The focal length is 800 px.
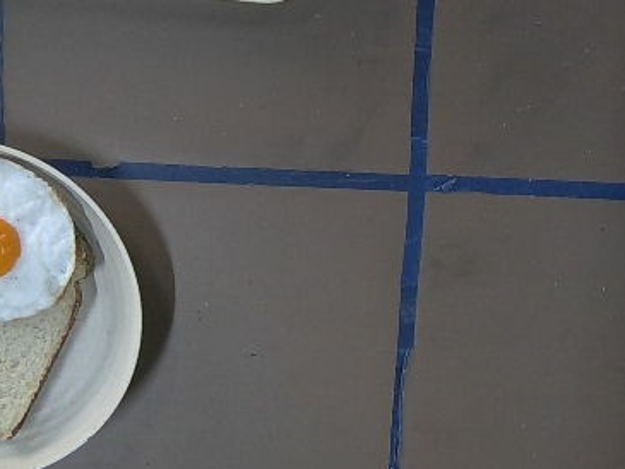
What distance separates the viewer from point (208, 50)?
1.512 feet

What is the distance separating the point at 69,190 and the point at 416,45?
21.6cm

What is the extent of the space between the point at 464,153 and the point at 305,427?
0.638 feet

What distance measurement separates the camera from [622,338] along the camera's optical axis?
0.482m

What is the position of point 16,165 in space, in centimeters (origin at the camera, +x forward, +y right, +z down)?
(44.9, -16.3, -3.8)

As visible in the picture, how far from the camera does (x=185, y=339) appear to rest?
48.8 centimetres

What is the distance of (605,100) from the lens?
0.460m

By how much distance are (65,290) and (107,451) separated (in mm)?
107

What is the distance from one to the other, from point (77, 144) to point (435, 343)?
24.3 centimetres

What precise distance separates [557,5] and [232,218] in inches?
8.87

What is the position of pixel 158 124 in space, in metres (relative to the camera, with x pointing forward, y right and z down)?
(0.468, -0.089, -0.064)

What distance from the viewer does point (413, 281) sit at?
1.571ft

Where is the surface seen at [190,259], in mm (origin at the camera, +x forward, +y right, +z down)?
(480, -72, 15)

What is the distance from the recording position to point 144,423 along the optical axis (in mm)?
496

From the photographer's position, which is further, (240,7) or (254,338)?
(254,338)

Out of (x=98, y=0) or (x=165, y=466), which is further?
(x=165, y=466)

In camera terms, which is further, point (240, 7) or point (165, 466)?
point (165, 466)

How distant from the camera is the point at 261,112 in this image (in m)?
0.466

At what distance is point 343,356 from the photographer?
48.7 cm

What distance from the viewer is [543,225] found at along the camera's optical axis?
0.472 m

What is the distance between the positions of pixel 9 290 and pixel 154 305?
0.267 feet
